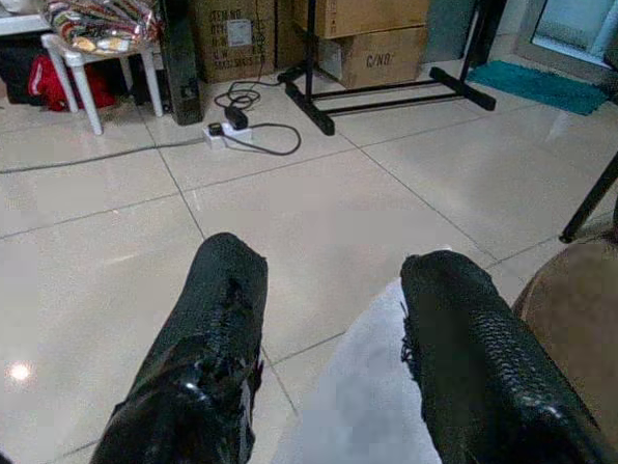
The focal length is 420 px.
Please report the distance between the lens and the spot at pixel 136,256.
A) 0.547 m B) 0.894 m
B
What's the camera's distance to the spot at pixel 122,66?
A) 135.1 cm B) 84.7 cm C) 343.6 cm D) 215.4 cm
A
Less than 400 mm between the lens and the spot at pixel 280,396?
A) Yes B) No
B
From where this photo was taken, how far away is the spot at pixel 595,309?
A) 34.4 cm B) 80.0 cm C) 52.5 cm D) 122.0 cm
A
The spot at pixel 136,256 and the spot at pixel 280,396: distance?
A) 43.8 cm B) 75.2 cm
A
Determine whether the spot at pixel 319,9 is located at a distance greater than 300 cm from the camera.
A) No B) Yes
A
